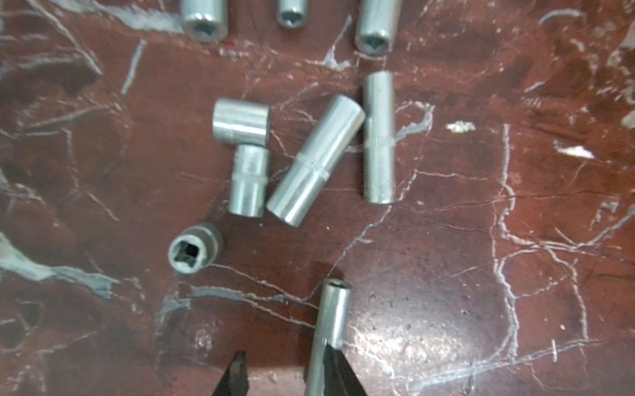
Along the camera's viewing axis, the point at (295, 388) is 12 cm out.
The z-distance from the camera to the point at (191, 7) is 9 cm.
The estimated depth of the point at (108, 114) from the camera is 10 cm.
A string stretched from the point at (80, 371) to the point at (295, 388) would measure 9 cm.
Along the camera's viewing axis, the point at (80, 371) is 11 cm out.
